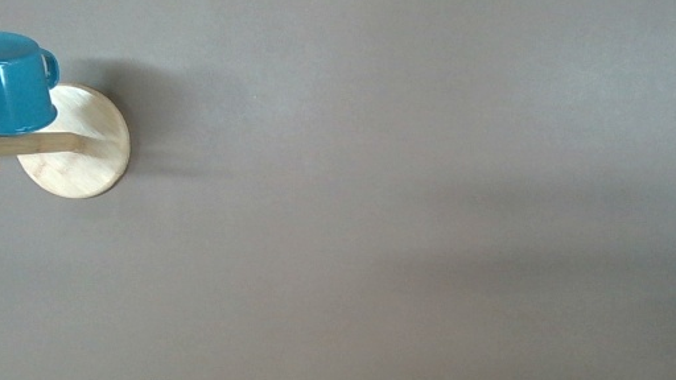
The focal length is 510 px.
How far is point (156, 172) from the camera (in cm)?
59.9
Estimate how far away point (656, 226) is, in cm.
61.1
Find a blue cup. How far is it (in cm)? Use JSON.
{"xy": [5, 74], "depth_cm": 42.8}
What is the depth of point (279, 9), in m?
0.566
